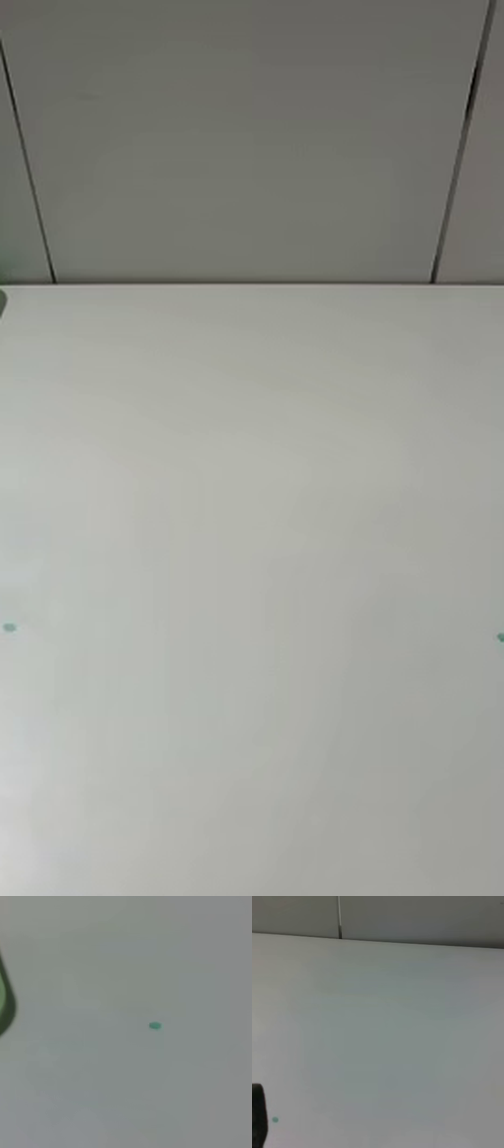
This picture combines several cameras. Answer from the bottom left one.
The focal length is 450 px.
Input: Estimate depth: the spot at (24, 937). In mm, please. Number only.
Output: 323
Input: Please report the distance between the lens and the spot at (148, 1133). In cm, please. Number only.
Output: 28.1
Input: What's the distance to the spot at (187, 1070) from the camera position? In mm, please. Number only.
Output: 298
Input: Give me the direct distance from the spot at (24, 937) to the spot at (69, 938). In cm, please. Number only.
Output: 3.3
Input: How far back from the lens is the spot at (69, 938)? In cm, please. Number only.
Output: 32.7
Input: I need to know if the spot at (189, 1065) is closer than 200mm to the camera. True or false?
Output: false
